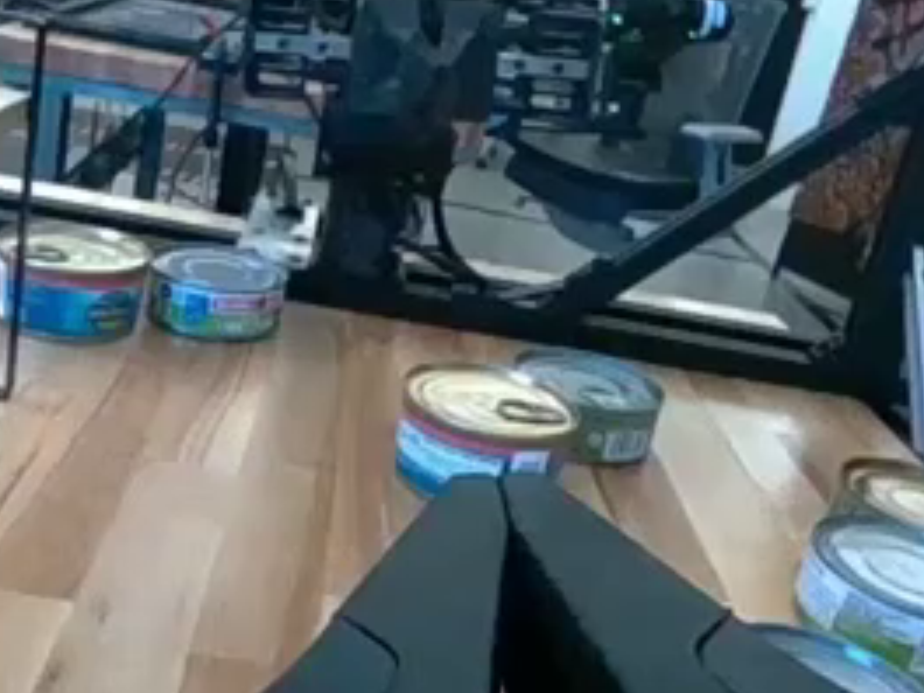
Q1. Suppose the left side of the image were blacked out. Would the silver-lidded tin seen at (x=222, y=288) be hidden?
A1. Yes

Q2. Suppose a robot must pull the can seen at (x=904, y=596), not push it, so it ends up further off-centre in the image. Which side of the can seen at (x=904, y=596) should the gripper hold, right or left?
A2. Right

